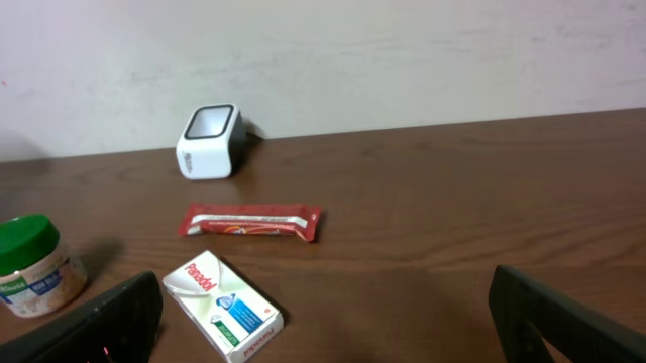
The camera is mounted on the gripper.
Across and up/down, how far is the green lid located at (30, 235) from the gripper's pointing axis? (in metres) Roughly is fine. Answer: left 0.27 m, down 0.10 m
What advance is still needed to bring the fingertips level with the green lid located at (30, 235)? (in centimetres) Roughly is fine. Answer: around 18 cm
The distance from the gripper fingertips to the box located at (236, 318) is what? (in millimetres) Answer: around 196 mm
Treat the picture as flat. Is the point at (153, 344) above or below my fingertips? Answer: below
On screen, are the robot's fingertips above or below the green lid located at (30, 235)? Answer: below
